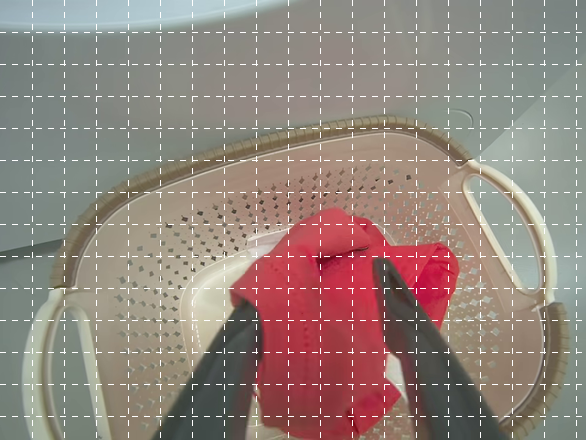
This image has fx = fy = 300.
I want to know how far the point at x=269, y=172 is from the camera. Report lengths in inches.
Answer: It's 6.7 inches away.
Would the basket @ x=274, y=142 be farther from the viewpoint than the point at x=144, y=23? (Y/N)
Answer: Y.
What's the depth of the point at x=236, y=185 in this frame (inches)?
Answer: I'd say 6.8 inches.
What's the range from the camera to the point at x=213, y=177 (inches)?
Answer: The camera is 6.4 inches from the point at x=213, y=177.
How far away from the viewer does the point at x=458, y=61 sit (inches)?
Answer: Depth: 4.7 inches.
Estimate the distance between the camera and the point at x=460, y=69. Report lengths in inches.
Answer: I'd estimate 5.0 inches.
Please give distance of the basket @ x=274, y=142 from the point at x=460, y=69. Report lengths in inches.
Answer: I'd say 3.7 inches.
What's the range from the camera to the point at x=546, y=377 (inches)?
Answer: Roughly 5.1 inches from the viewpoint.
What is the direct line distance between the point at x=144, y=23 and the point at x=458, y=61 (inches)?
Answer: That's roughly 4.7 inches.
